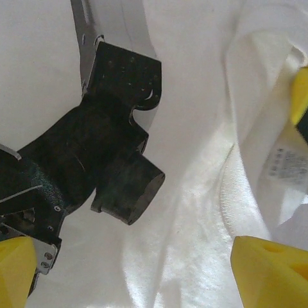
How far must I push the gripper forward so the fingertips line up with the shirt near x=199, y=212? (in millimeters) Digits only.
89

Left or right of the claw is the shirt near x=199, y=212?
right

